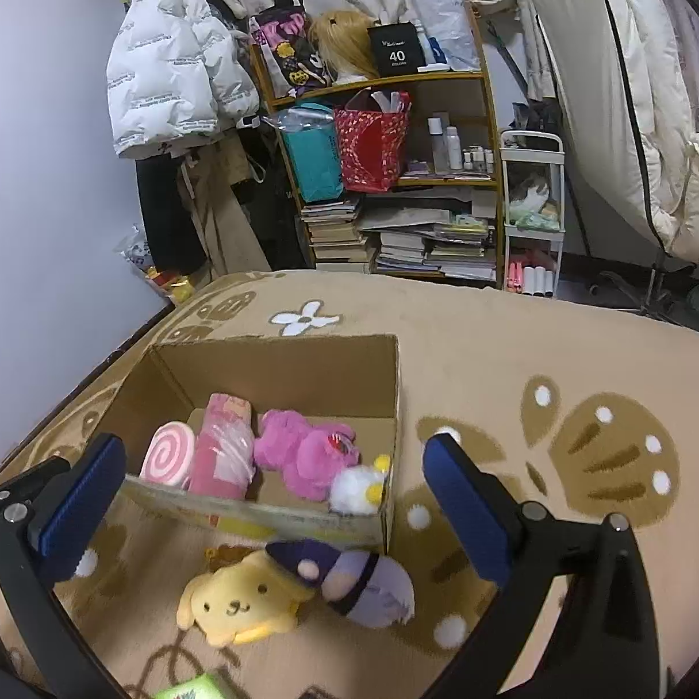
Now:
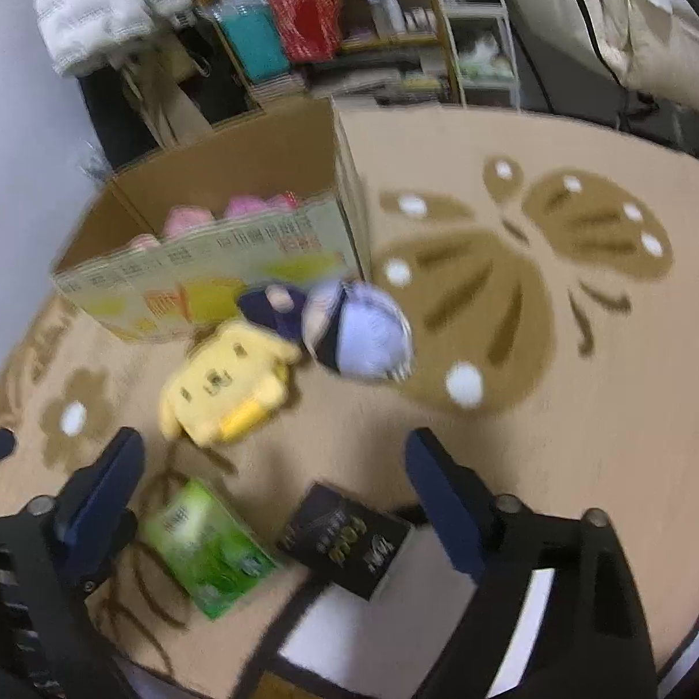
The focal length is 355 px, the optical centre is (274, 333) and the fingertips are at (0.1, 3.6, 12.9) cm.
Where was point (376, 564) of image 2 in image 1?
out of view
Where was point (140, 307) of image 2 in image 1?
[170, 507]
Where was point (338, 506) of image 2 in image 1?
out of view
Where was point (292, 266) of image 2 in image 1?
[324, 534]
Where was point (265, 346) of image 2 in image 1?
[285, 589]
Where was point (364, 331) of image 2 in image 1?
[375, 606]
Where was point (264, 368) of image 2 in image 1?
[281, 606]
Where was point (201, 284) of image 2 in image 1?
[234, 519]
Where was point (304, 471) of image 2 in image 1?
[300, 679]
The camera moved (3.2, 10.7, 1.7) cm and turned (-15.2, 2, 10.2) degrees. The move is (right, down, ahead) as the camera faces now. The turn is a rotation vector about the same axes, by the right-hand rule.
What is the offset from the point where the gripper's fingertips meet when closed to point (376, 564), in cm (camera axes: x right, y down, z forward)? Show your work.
Same point in image 1: out of view, so can't triangulate
Estimated depth ≈ 14.5 cm
Right of the camera ≈ 5.1 cm
Down from the camera ≈ 11.6 cm
Offset = (right, down, depth) - fingertips = (5.1, 11.6, 14.5) - (0.1, 3.6, 12.9) = (5.0, 8.0, 1.6) cm
Between the fingers? no
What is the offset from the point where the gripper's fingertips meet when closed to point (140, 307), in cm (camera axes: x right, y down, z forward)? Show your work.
Same point in image 1: (170, 507)
Lens distortion: too large to triangulate
Estimated depth ≈ 26.6 cm
Right of the camera ≈ -10.6 cm
Down from the camera ≈ -2.1 cm
Offset = (right, down, depth) - fingertips = (-10.6, -2.1, 26.6) - (0.1, 3.6, 12.9) = (-10.7, -5.7, 13.7) cm
Between the fingers? no
